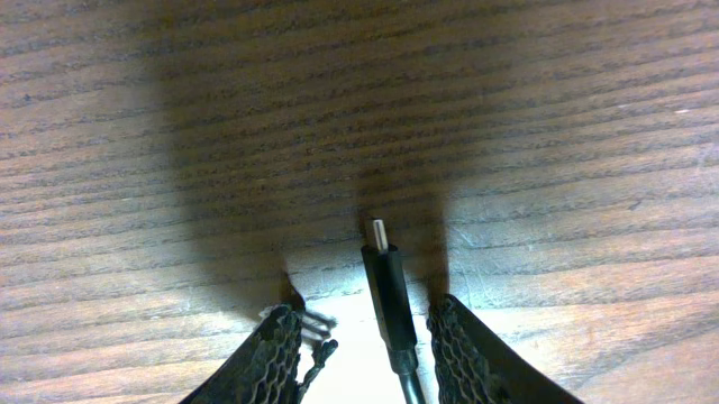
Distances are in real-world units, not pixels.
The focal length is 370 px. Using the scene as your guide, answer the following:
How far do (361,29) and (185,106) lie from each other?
38mm

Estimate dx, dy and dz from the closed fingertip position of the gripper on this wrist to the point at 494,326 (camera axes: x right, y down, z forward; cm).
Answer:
(3.8, 0.0, 0.5)

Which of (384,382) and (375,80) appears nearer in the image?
(375,80)

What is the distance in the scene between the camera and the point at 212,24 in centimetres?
6.8

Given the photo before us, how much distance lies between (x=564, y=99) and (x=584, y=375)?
0.09 m

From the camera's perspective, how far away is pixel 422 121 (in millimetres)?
76

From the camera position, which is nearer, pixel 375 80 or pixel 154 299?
pixel 375 80

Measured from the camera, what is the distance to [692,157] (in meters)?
0.08

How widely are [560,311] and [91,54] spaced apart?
125mm

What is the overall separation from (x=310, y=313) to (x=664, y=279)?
0.09 metres

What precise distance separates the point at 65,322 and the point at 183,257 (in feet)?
0.13

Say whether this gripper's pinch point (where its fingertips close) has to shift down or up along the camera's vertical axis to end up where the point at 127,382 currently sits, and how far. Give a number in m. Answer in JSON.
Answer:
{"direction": "down", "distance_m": 0.019}

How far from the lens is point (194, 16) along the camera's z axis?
6.8 centimetres

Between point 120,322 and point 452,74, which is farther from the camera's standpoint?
point 120,322

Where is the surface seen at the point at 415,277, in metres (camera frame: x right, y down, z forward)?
(0.015, 0.020, 0.093)

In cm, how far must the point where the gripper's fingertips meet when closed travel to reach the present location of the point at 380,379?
2.3

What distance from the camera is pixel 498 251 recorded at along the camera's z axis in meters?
0.09

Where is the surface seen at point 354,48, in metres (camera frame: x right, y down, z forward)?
(0.000, -0.029, 0.070)

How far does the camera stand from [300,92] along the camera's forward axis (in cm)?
7.4

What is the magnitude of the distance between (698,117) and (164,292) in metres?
0.13

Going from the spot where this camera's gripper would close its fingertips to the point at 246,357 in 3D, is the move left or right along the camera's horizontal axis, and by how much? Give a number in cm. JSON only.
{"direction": "left", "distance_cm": 2.1}

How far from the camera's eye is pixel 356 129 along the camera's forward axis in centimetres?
7.7

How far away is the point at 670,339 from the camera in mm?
103

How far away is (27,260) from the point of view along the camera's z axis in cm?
8.9

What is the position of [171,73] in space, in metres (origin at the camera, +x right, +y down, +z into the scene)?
(-0.037, -0.025, 0.072)
